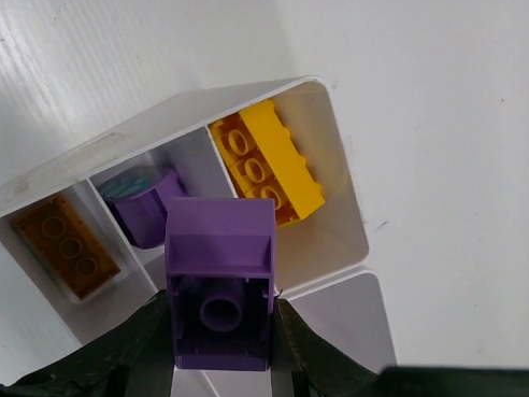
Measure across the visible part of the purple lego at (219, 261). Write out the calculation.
Physical size ≈ 5.5 cm
Opposite edges: (219, 199), (219, 369)
Size in pixels = 369 − 199 = 170 px
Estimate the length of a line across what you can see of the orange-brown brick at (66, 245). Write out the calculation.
Physical size ≈ 3.3 cm
Opposite edges: (45, 263), (88, 228)
Size in pixels = √((88 − 45)² + (263 − 228)²) = 55 px
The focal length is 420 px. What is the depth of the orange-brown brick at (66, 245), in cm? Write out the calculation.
Distance from the camera = focal length × physical size ÷ size in pixels = 420 × 3.3 ÷ 55 = 25.2 cm
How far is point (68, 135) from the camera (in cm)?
25.1
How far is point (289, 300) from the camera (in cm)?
21.8
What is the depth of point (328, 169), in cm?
19.8
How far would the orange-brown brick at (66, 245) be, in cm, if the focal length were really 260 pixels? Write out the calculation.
Distance from the camera = focal length × physical size ÷ size in pixels = 260 × 3.3 ÷ 55 = 15.6 cm
